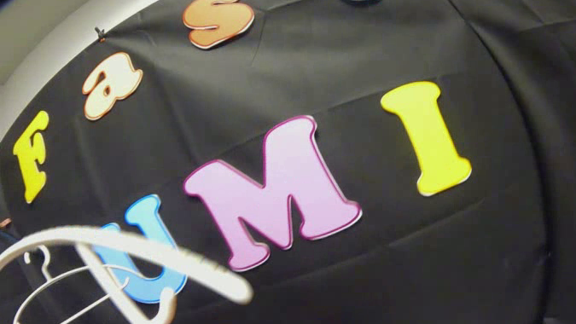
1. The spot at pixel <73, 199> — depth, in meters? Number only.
0.680
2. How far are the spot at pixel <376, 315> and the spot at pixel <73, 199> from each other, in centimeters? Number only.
100.9
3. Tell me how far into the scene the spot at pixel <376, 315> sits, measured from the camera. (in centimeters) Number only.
58.8
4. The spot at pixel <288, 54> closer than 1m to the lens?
yes
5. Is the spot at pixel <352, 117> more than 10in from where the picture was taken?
yes
